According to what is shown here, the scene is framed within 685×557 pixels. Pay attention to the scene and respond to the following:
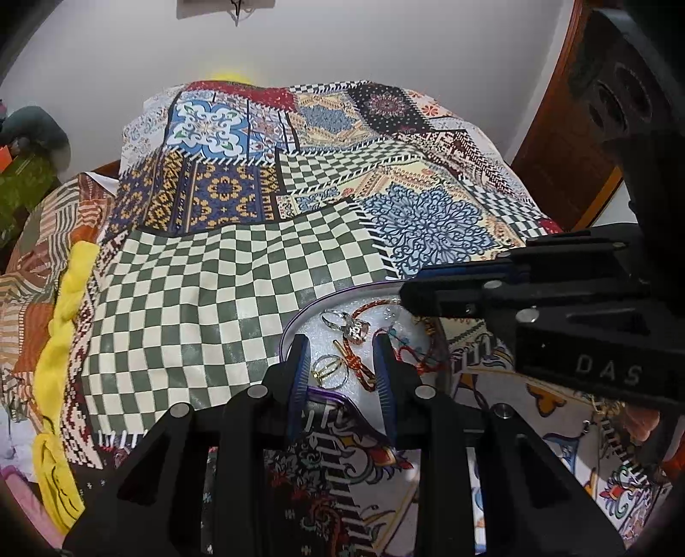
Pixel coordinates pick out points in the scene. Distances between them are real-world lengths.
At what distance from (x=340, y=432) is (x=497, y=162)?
0.592 metres

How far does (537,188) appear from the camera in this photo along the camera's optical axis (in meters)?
1.474

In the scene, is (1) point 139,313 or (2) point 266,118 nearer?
(1) point 139,313

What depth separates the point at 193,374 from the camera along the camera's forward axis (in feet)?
0.465

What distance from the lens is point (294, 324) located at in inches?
6.02

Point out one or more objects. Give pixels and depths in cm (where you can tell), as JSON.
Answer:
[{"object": "clear stone", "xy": [356, 329]}, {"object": "patchwork-print bedspread", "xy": [239, 275], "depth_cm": 19.8}, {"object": "thin plain gold wire ring", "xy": [328, 372]}, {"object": "knot", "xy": [356, 363], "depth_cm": 14.7}]

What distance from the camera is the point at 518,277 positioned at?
101 millimetres

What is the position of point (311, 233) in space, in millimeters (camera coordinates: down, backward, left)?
(-39, -237, 29)

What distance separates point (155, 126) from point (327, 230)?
13.02 inches

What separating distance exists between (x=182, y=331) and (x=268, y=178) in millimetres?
233

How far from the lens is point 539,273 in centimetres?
10.1

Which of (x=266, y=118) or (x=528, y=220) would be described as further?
(x=266, y=118)

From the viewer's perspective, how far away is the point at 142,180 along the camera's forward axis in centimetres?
25.2

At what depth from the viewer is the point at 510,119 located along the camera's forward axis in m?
1.432

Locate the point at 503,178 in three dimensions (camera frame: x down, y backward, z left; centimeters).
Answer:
(-20.1, -44.2, -33.0)

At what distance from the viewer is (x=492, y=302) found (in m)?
0.078

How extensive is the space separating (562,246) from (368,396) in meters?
0.129

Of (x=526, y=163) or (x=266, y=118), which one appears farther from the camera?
(x=526, y=163)
